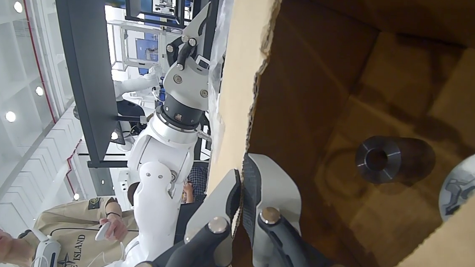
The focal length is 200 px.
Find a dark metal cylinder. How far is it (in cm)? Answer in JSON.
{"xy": [391, 158], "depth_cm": 15.1}
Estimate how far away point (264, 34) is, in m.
0.088
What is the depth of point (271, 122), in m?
0.219
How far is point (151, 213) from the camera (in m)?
0.338
